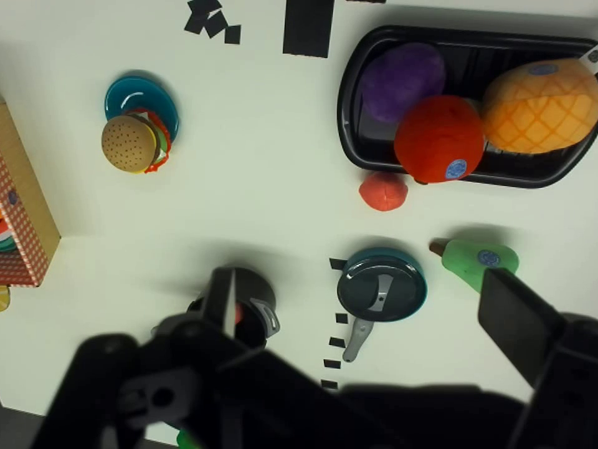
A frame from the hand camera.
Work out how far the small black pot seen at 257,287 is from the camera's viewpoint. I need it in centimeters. ~64.0 cm
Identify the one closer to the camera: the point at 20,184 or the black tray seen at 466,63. The black tray seen at 466,63
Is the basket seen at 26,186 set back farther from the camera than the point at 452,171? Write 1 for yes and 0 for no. 1
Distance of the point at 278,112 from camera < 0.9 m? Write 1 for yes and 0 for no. 1
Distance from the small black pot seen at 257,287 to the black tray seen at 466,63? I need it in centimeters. ~37.6 cm
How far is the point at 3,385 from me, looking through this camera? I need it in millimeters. ~951 mm
